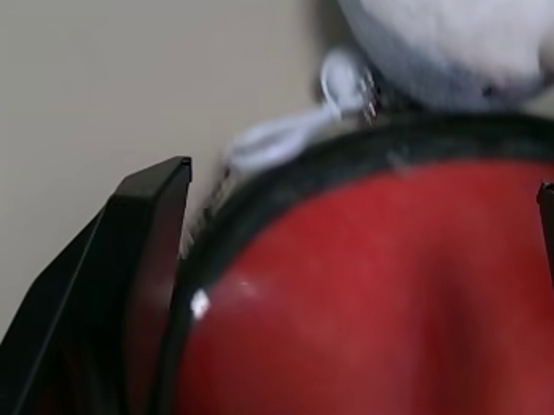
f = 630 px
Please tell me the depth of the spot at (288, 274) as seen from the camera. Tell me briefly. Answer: The camera is 17.7cm from the spot at (288, 274).
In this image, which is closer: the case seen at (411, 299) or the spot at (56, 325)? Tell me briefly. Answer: The spot at (56, 325), I think.
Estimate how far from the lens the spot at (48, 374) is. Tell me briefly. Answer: Close to 7.5cm.
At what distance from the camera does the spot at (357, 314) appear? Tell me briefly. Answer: Estimated at 17.4cm.
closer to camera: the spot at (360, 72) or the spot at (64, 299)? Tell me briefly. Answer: It looks like the spot at (64, 299) is nearer.
